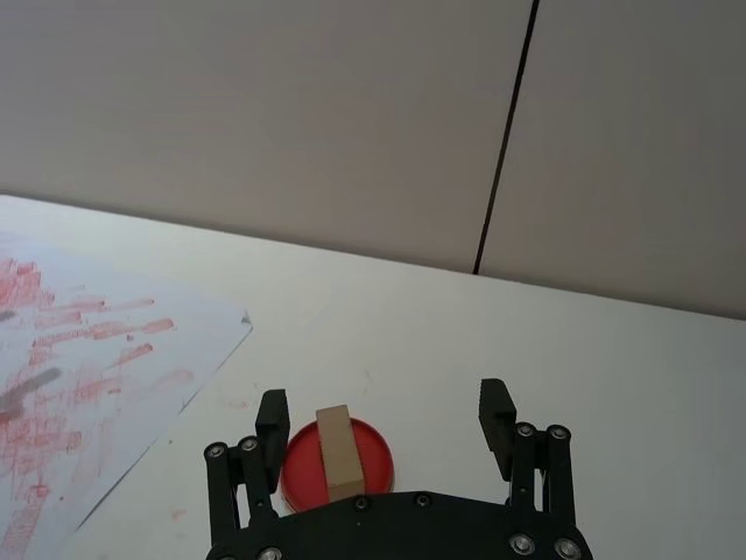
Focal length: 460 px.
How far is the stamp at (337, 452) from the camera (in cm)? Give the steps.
Physical size ≈ 1.9 cm
Endpoints: (322, 456), (357, 449)
Size in the image = √((357 − 322)² + (456 − 449)²) = 36 px
Distance = focal length × physical size ÷ size in the image = 460 × 1.9 ÷ 36 = 24.3 cm
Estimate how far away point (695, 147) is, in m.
0.359
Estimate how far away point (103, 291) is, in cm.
38.5
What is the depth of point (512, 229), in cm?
42.3
